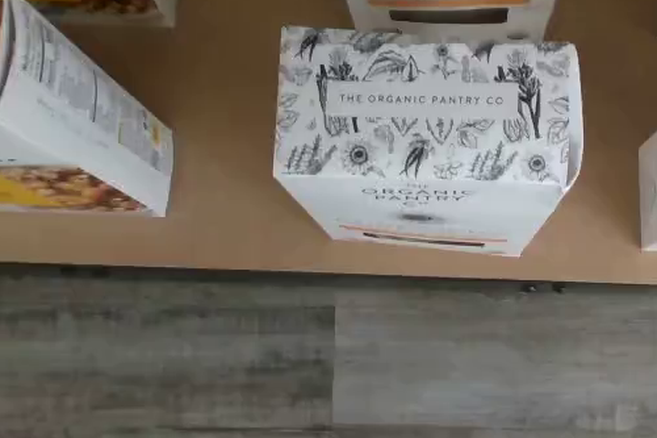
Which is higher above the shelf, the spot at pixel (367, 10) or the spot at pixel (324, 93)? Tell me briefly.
It's the spot at pixel (324, 93).
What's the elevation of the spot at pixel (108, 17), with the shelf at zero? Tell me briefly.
Its height is 0.016 m.
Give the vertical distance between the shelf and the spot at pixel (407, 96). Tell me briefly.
It's 0.188 m up.
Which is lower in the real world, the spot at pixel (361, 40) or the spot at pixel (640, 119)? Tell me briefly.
The spot at pixel (640, 119) is lower.
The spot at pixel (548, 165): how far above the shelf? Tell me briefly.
Its height is 0.185 m.
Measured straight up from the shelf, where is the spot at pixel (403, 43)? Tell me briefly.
It's 0.188 m up.
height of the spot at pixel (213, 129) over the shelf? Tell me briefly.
It's 0.000 m up.
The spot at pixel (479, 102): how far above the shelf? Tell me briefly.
Its height is 0.190 m.
